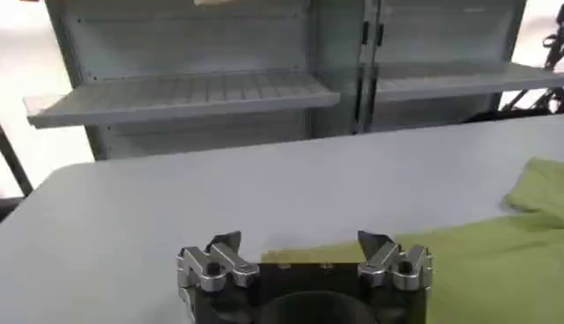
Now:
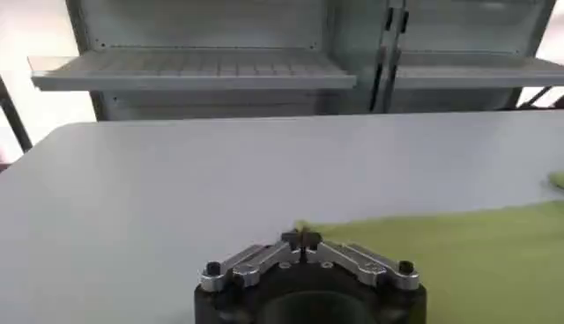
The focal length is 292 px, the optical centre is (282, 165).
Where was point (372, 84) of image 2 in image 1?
[354, 100]
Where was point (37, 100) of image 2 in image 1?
[34, 138]
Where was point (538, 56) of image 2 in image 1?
[513, 61]
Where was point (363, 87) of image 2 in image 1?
[347, 103]
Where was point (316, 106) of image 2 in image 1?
[305, 121]
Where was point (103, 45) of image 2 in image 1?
[95, 78]
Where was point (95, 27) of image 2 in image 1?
[87, 63]
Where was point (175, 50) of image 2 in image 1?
[165, 79]
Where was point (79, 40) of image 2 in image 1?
[72, 75]
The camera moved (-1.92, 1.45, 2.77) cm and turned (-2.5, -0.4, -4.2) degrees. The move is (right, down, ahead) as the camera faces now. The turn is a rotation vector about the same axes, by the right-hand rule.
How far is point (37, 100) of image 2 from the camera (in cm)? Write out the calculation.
Same point in image 1: (34, 138)
Lens distortion: small
Corrected for the turn = (34, 138) rotated by (2.5, 0.4, 4.2) degrees = (39, 107)
Shift in y = 107 - 100 = 7 px, too small to triangulate
Estimated depth ≈ 123.7 cm
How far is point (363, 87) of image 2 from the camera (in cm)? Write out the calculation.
Same point in image 1: (347, 103)
Lens distortion: small
Corrected for the turn = (347, 103) rotated by (2.5, 0.4, 4.2) degrees = (355, 95)
Shift in x = 355 - 363 = -8 px, too small to triangulate
Estimated depth ≈ 87.1 cm
